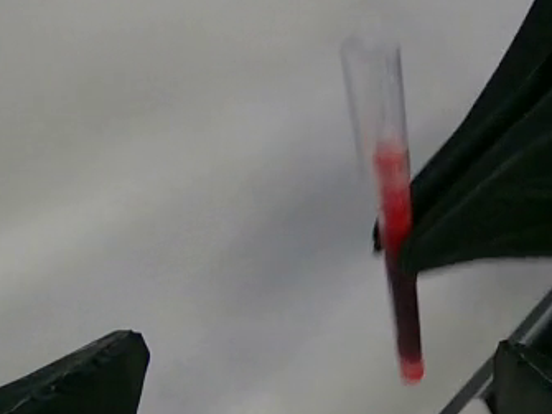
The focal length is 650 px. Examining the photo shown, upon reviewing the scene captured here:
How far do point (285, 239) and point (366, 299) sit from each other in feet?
0.252

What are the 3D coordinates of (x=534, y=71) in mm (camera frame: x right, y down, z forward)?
(79, -41, 196)

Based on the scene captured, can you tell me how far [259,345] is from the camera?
0.401m

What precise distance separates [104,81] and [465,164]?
9.93 inches

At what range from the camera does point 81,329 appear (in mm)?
347

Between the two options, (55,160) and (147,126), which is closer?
(55,160)

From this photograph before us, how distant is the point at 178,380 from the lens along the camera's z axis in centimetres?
36.8

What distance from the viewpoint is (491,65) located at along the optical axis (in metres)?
0.598

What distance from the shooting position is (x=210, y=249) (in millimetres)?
399

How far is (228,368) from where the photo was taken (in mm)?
386

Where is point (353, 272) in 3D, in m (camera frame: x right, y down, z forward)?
(0.055, 0.047, 0.455)

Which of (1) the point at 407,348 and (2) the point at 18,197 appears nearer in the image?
(1) the point at 407,348

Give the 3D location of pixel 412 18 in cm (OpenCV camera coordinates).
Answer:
(11.4, -15.5, 54.8)

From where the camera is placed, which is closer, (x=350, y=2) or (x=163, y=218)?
(x=163, y=218)

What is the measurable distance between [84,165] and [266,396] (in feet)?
0.563

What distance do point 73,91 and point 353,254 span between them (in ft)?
0.684

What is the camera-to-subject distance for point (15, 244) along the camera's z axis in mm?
340

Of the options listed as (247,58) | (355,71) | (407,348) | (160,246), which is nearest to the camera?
(407,348)

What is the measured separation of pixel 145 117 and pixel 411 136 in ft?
0.719

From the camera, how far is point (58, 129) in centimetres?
36.7

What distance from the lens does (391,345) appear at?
1.506 feet

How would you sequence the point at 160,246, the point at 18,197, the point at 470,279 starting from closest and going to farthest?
the point at 18,197 < the point at 160,246 < the point at 470,279

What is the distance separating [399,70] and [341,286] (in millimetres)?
174
